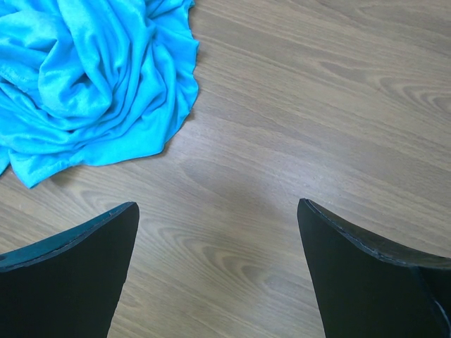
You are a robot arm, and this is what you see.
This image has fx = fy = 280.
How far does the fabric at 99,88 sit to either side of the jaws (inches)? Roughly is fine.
Something like 4 in left.
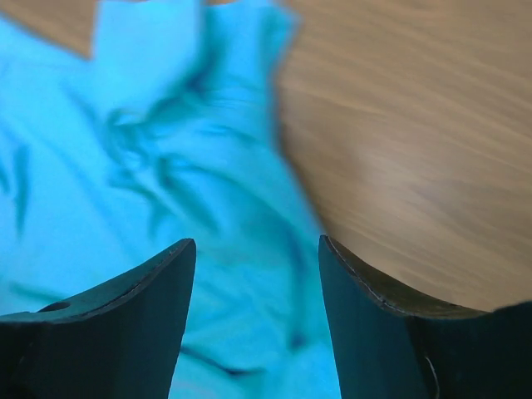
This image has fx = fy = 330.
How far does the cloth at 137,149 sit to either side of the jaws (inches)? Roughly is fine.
Something like 4 in left.
